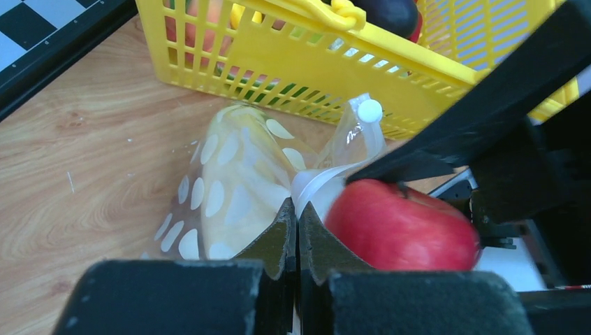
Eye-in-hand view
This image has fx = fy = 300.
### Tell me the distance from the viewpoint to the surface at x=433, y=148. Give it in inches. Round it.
6

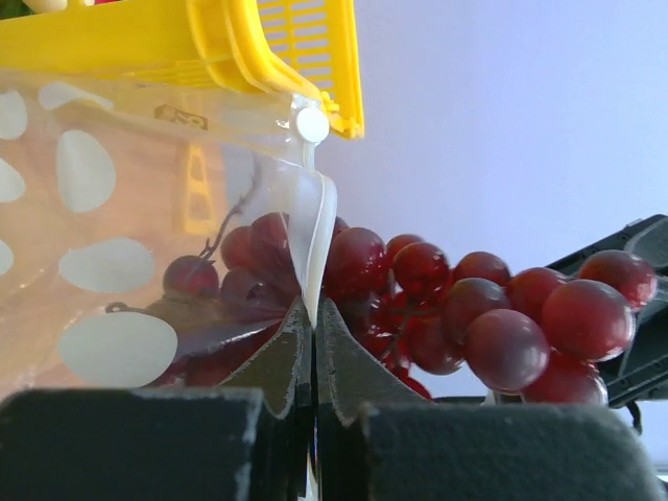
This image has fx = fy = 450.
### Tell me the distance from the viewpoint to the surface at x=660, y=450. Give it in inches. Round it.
33

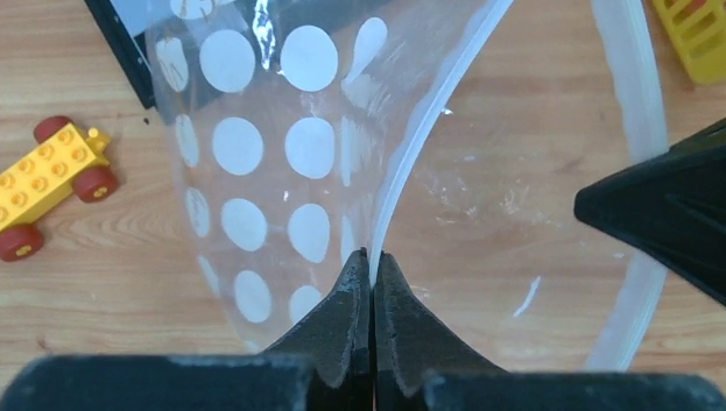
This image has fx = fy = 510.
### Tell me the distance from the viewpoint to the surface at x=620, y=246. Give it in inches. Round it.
14

